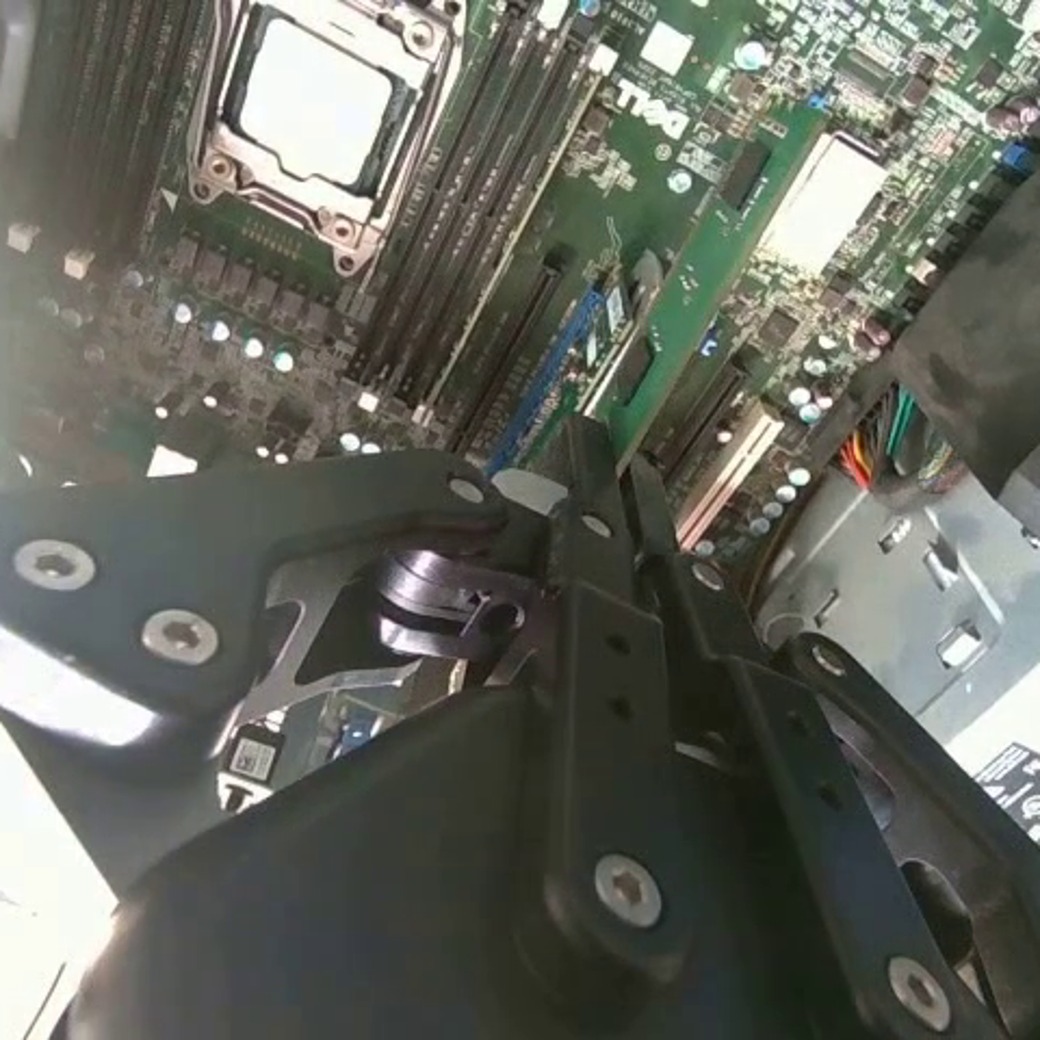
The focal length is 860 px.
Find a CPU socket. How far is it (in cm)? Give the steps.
Position in the image: (319, 109)
Edges: (204, 100), (425, 144)
Apparent size = sqrt((425 - 204)^2 + (144 - 100)^2) = 225 px
True size: about 7.5 cm
Distance = focal length * true size / apparent size = 860 * 7.5 / 225 = 28.7 cm
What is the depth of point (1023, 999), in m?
0.083
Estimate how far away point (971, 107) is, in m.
0.283
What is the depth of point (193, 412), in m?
0.353
